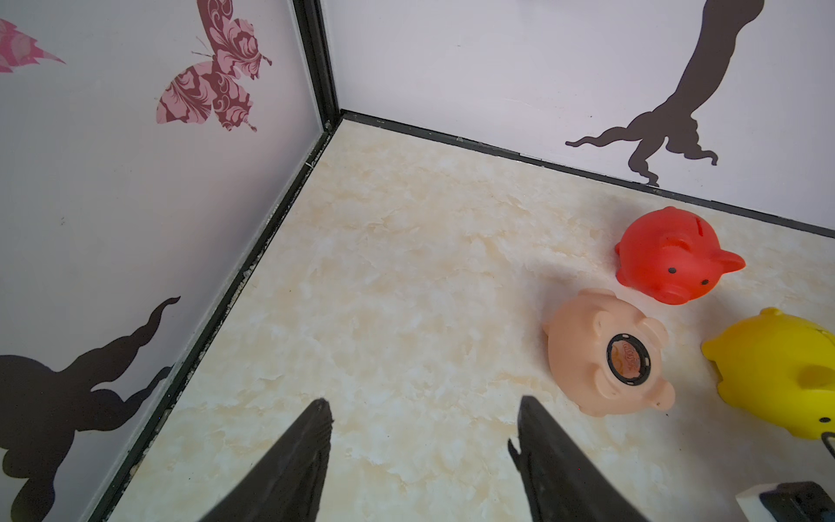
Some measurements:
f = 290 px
left or right the peach-pink piggy bank near 607,343: right
the red piggy bank near 674,259 offset left or right: 30 centimeters right
sideways offset of the yellow piggy bank near 763,346 from fingertips: 38 centimeters right
